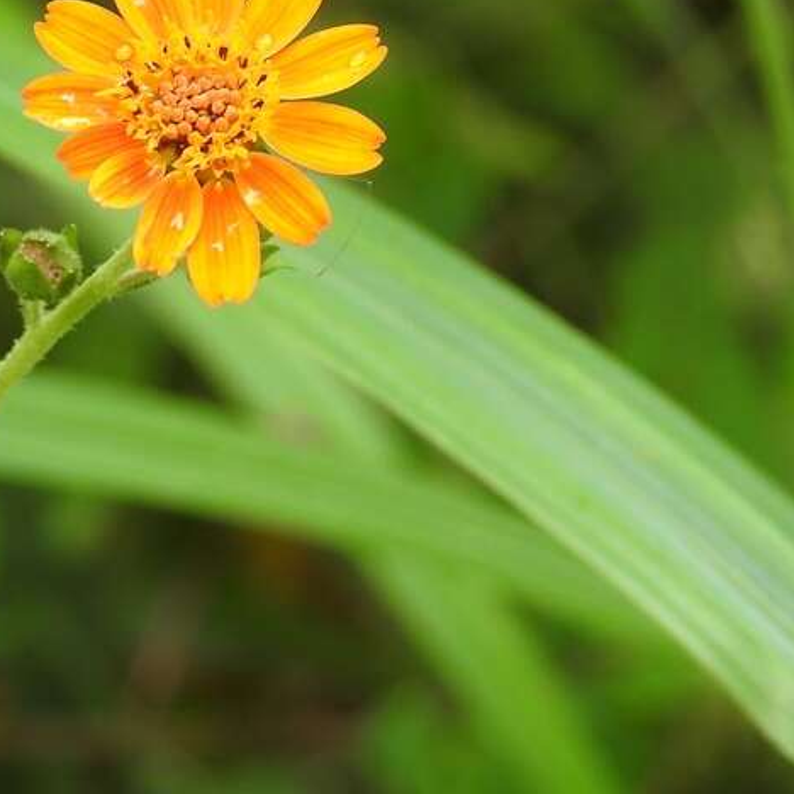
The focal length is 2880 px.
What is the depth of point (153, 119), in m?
0.239
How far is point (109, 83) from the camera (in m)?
0.238
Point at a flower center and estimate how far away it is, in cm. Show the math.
Location: (195, 104)
Opposite edges: (117, 95), (262, 112)
Apparent size = √((262 − 117)² + (112 − 95)²) = 146 px
Real size ≈ 1.2 cm
Distance from the camera = focal length × real size ÷ apparent size = 2880 × 1.2 ÷ 146 = 23.7 cm
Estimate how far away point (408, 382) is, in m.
0.271
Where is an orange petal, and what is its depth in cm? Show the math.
Location: (324, 136)
Opposite edges: (262, 123), (382, 158)
Apparent size = √((382 − 262)² + (158 − 123)²) = 125 px
Real size ≈ 1.0 cm
Distance from the camera = focal length × real size ÷ apparent size = 2880 × 1.0 ÷ 125 = 23.0 cm
